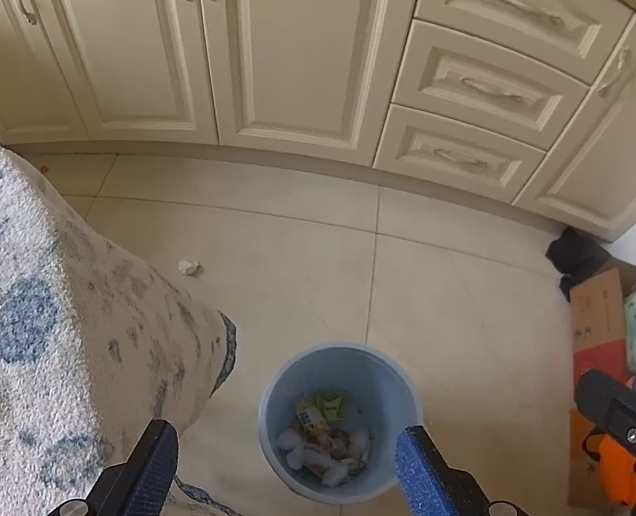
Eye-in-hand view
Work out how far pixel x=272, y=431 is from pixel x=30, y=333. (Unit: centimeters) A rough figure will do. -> 51cm
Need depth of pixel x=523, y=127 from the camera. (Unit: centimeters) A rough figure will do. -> 80cm
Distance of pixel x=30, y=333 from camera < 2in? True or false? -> false
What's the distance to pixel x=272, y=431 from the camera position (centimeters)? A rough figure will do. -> 57cm
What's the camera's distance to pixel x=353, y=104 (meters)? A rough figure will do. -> 0.85m
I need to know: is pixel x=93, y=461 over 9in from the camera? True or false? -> false
